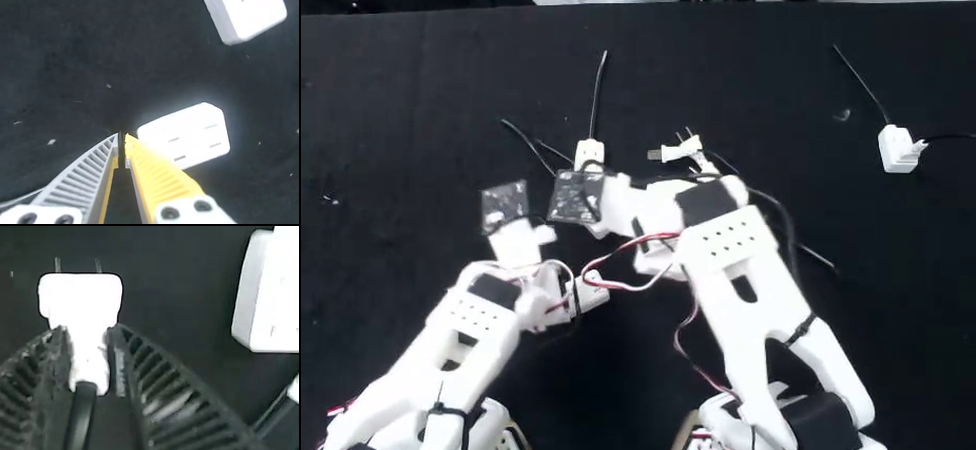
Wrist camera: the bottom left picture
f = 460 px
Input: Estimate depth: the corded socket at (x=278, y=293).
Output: 7.6 in.
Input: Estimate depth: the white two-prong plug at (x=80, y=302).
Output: 5.2 in.
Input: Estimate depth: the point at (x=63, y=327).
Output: 5.1 in.
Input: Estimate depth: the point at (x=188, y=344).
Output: 8.3 in.
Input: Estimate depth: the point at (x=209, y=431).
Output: 3.8 in.
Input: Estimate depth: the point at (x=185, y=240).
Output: 7.5 in.
